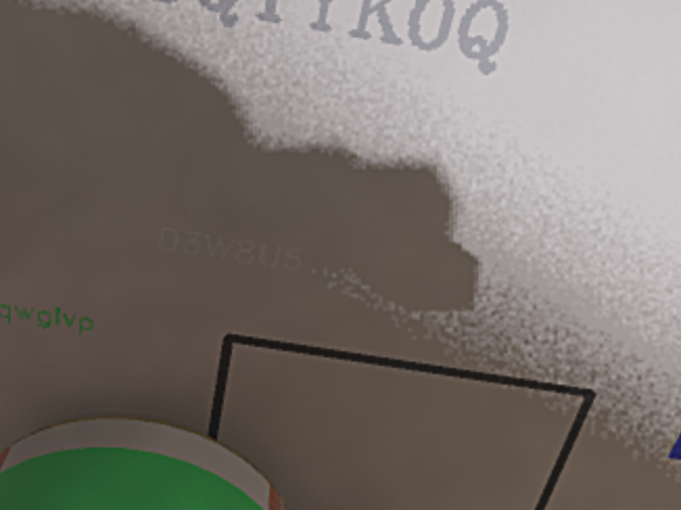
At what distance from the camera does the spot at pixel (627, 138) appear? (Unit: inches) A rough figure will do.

~5 inches

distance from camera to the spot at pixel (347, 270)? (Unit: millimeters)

~148 millimeters

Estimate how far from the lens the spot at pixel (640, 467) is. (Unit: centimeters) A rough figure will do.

~17 centimeters

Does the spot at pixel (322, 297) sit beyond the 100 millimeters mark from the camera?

Yes

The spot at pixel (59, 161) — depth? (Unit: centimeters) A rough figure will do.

~13 centimeters

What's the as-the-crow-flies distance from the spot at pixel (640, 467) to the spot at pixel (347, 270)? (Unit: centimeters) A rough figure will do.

~8 centimeters

